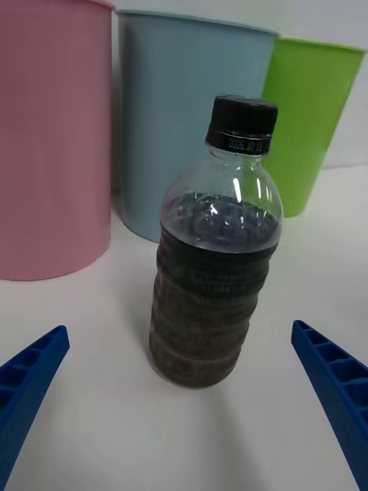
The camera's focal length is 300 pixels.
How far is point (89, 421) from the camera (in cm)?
17.9
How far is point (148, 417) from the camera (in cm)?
18.4
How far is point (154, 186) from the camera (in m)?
0.317
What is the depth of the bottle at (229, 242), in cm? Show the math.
True size ≈ 6.0 cm
Opposite edges: (161, 236), (275, 247)
Size in the image = √((275 - 161)² + (247 - 236)²) = 115 px
Depth = focal length × true size / size in the image = 300 × 6.0 / 115 = 15.7 cm
